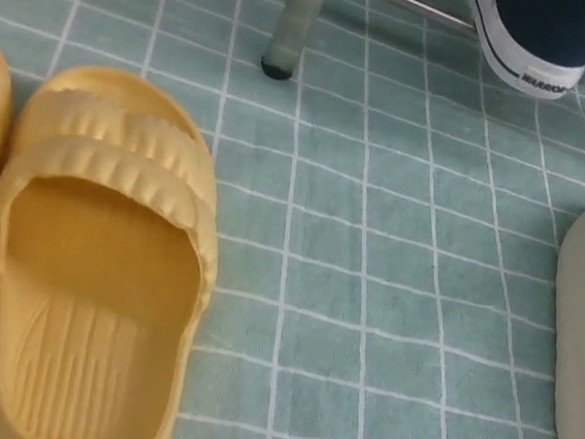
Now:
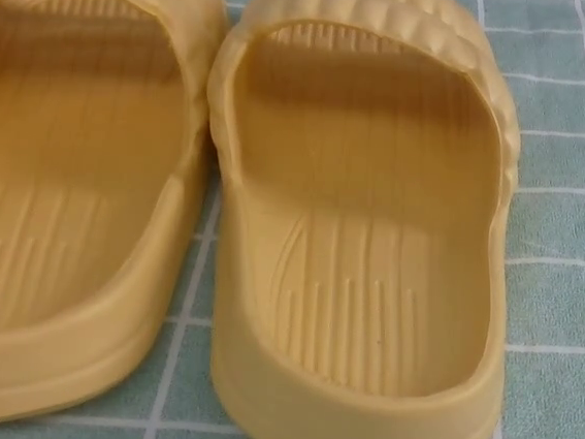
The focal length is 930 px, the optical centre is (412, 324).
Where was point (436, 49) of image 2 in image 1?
[167, 211]
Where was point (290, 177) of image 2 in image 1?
[43, 260]
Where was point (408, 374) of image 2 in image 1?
[102, 437]
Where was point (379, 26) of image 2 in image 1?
[128, 190]
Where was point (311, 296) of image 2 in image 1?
[44, 366]
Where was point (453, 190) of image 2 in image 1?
[163, 292]
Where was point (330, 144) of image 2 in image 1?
[79, 234]
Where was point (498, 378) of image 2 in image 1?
out of view
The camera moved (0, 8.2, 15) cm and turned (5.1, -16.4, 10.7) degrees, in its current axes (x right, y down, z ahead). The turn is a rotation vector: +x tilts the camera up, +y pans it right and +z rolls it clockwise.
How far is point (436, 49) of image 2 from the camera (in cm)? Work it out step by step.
In image 1: (167, 211)
Lens distortion: small
Corrected for the turn = (167, 211) rotated by (-5.1, 16.4, -10.7) degrees = (430, 318)
Parallax in y = 318 - 49 = 269 px
Pixels from centre = 318 - 324 = -6 px
Depth = (focal length · move down - pixels from centre · move ahead) / parallax = (930 · 8.2 - (-6) · 15) / 269 = (7626 - (-90)) / 269 = 7716 / 269 = 28.7 cm
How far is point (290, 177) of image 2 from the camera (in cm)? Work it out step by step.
In image 1: (43, 260)
Lens distortion: small
Corrected for the turn = (43, 260) rotated by (-5.1, 16.4, -10.7) degrees = (328, 386)
Parallax in y = 386 - 177 = 209 px
Pixels from centre = 386 - 324 = 62 px
Depth = (focal length · move down - pixels from centre · move ahead) / parallax = (930 · 8.2 - 62 · 15) / 209 = (7626 - 930) / 209 = 6696 / 209 = 32.0 cm
